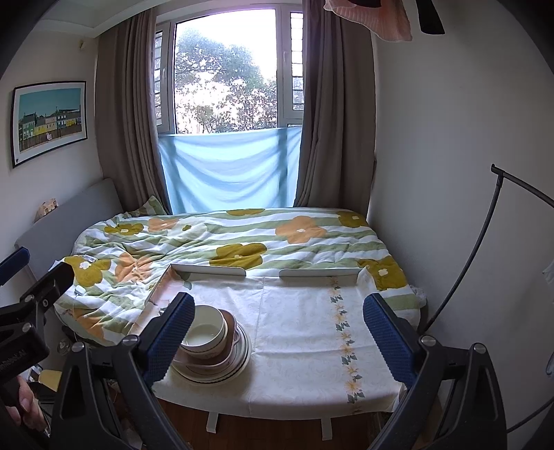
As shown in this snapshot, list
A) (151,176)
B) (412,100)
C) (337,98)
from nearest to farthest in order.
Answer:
(412,100)
(337,98)
(151,176)

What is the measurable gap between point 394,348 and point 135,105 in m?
1.871

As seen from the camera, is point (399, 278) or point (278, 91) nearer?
point (399, 278)

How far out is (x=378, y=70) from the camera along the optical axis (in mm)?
1072

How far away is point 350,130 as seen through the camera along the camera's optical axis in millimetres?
1357

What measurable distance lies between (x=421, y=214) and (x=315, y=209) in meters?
0.757

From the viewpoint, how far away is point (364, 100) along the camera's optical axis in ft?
4.067

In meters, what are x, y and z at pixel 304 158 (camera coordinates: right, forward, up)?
(0.193, 1.482, 0.569)

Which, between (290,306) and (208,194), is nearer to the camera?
(290,306)

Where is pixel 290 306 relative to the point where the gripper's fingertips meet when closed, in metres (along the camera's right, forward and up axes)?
(0.033, 0.432, -0.157)

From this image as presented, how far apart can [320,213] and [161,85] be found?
1663 mm

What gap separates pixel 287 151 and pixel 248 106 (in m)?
0.495

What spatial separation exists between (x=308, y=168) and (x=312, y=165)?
39mm

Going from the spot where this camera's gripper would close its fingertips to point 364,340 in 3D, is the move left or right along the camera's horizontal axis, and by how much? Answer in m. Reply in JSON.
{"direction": "right", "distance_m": 0.202}

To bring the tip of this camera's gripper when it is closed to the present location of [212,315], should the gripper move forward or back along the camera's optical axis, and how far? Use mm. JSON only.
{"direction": "forward", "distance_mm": 266}

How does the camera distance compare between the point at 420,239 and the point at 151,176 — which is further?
the point at 151,176

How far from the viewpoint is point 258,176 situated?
1.687m

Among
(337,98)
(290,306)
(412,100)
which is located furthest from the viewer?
(337,98)

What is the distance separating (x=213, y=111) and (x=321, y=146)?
892mm

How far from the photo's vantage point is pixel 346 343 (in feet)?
1.423

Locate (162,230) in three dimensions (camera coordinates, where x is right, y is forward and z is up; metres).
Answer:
(-0.766, 1.265, 0.039)

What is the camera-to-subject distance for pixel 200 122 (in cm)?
146.3

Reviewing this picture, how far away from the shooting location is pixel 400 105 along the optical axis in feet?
3.067

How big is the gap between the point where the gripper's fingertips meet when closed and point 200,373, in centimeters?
32.6

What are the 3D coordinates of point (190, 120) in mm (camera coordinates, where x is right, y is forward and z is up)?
(-710, 1446, 940)

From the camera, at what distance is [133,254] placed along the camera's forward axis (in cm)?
102.5

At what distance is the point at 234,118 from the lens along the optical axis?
1.478 meters
